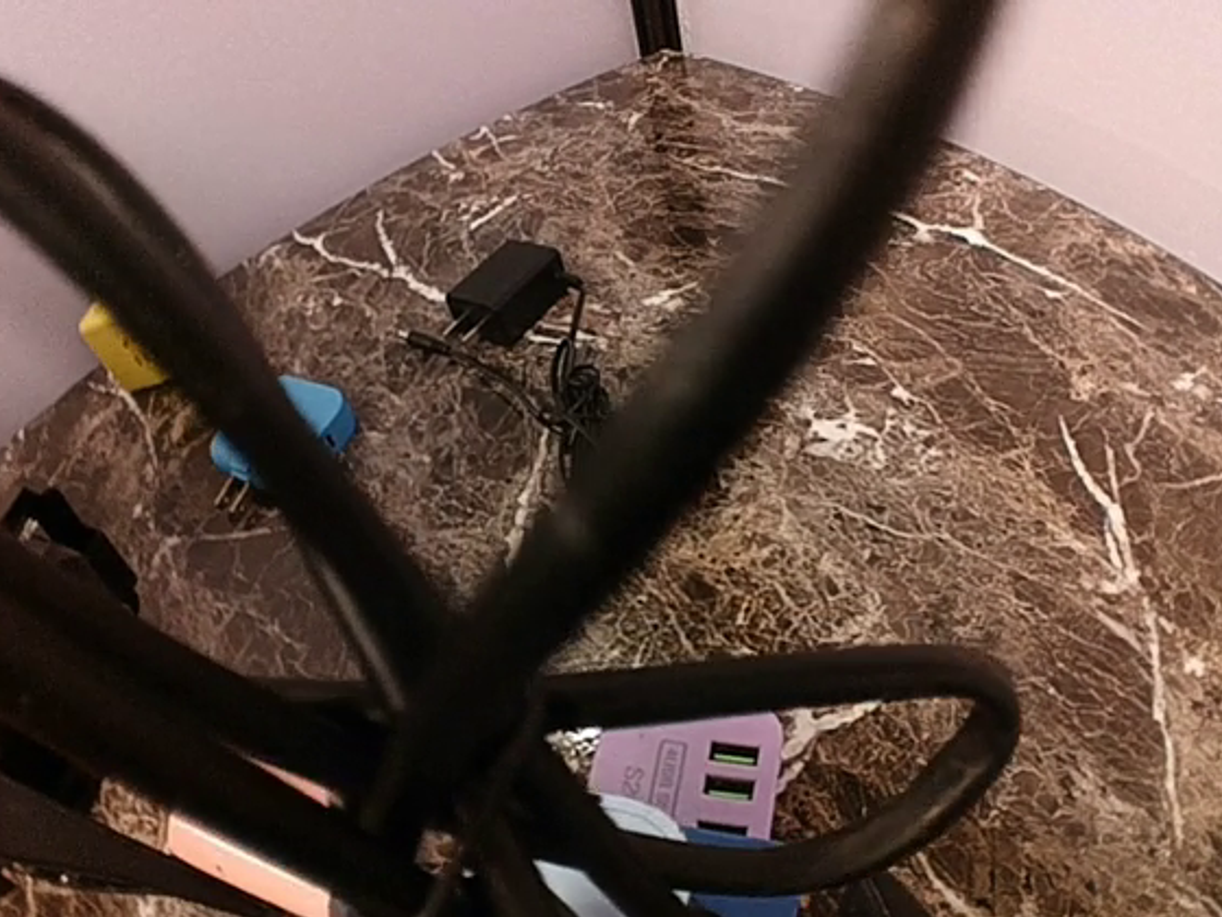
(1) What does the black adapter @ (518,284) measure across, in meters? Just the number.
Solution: 0.058
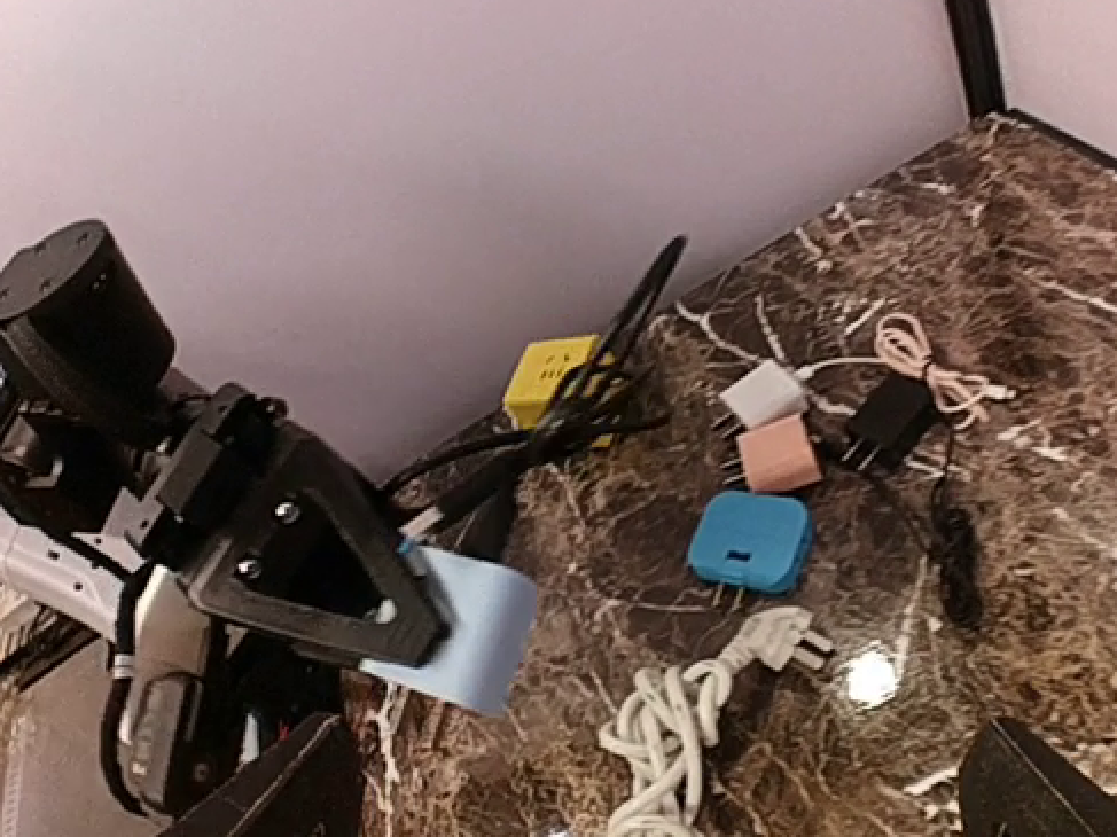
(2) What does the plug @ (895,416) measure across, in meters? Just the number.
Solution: 0.039
